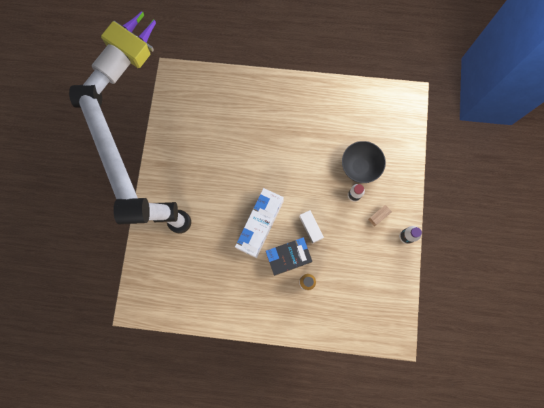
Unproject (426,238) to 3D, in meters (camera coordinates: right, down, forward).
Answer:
(0.819, 0.182, 2.312)

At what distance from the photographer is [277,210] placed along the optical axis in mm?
1372

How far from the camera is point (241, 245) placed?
135.2 centimetres

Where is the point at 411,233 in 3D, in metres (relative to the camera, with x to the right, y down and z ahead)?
(0.422, 0.089, 1.319)

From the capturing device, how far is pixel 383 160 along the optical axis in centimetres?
142.6

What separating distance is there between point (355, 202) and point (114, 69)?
0.83 metres

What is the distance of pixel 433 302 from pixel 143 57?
1.83 metres

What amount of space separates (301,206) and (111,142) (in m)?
0.65

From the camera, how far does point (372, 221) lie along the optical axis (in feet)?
4.62

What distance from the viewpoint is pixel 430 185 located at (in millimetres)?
2367

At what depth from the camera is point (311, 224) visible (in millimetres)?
1394

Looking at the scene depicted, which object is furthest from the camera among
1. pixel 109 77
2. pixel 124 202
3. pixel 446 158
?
pixel 446 158

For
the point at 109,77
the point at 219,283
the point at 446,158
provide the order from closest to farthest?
1. the point at 109,77
2. the point at 219,283
3. the point at 446,158

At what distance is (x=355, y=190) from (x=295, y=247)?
10.13 inches

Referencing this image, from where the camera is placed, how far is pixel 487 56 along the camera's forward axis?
2.15m

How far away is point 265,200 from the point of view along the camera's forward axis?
137.8 centimetres

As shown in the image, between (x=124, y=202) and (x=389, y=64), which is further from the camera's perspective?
(x=389, y=64)

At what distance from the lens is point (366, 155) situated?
1468 mm

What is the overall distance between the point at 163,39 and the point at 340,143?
1.58 meters

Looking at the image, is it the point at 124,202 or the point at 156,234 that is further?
the point at 156,234

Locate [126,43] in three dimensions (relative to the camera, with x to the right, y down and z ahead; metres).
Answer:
(-0.378, -0.417, 1.133)

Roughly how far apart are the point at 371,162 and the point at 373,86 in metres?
0.28
